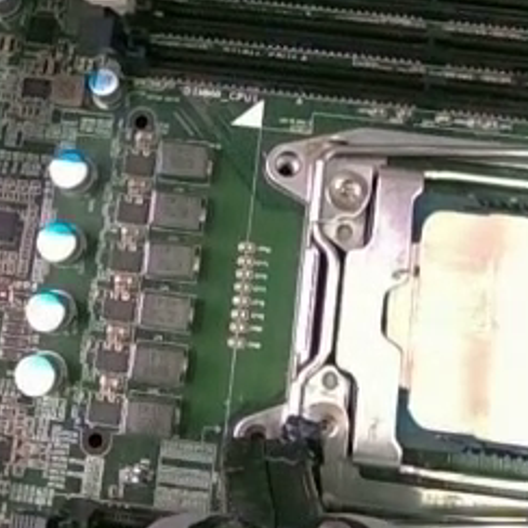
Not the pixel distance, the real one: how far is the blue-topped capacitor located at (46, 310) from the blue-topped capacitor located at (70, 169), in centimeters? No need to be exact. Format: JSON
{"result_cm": 3}
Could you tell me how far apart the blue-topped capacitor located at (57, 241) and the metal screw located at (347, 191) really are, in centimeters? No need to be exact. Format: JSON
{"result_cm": 6}
